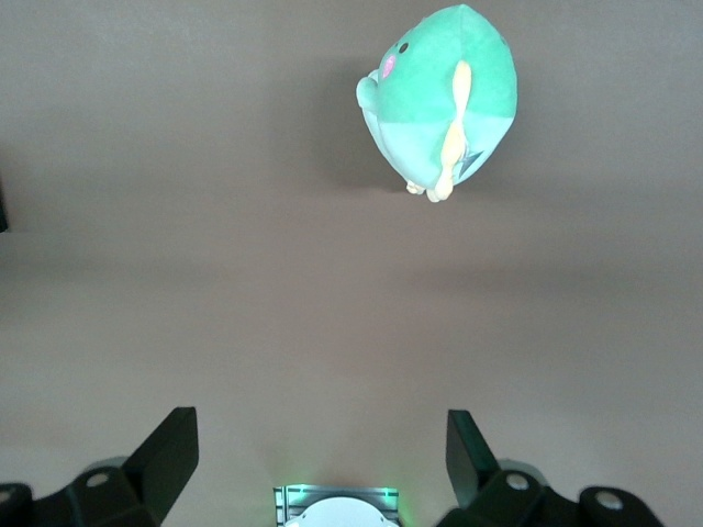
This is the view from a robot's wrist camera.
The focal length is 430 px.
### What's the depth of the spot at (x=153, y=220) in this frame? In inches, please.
19.9 in

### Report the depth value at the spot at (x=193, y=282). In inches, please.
21.0 in

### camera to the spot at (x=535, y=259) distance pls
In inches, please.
20.1 in

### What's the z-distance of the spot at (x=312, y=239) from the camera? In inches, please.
20.1 in

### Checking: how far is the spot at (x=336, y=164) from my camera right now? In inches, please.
18.7 in

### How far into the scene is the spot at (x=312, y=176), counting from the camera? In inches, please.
18.9 in

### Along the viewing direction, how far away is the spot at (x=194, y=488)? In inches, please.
26.4 in

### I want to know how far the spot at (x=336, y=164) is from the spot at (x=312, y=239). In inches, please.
3.7 in

